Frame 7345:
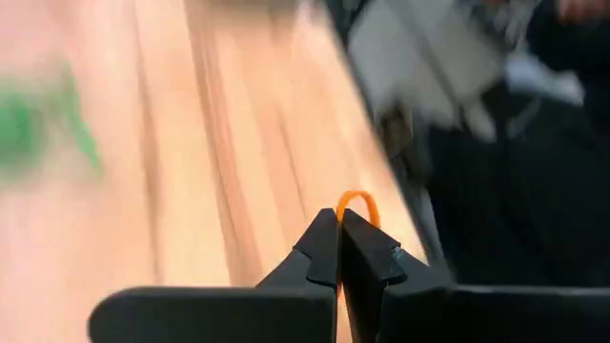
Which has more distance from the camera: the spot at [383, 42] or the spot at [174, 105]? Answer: spot at [383, 42]
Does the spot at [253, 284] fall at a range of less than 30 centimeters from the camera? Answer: yes
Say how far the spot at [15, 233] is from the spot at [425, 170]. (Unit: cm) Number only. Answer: 31.5
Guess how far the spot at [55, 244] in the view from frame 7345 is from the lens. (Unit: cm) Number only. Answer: 18.2
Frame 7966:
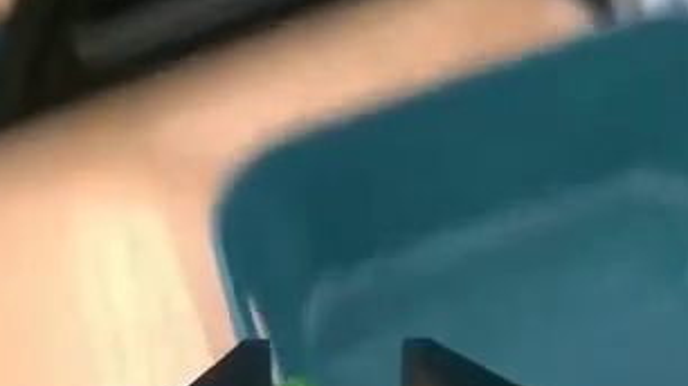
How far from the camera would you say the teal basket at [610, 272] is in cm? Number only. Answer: 22.0
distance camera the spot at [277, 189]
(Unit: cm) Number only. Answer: 20.0
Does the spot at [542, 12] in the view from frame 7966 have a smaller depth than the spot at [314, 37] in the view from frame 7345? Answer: yes
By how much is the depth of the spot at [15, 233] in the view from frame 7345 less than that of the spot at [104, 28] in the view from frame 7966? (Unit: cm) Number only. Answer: 14.3
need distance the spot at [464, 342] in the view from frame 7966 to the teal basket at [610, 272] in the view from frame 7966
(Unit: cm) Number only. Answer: 4.8
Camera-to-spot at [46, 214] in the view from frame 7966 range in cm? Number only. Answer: 27.3
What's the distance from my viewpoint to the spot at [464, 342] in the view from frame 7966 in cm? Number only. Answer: 21.1
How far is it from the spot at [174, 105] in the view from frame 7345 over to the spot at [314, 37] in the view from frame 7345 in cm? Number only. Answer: 21.9
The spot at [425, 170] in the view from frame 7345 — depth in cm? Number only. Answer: 30.5
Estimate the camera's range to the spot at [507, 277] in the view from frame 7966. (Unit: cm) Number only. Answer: 22.4
